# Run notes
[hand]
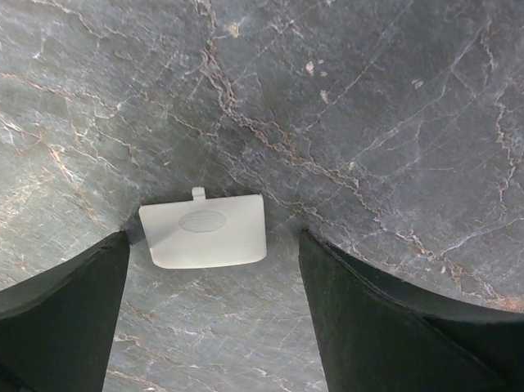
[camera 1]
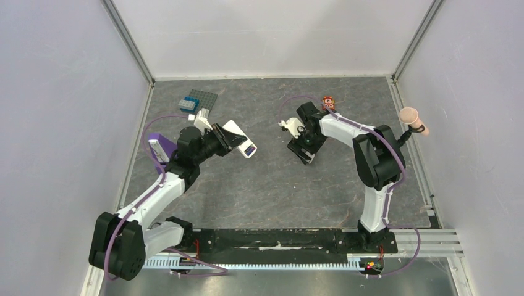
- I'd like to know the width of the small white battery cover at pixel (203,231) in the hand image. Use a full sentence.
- The small white battery cover at pixel (203,231) in the hand image is approximately 4.9 cm in width.
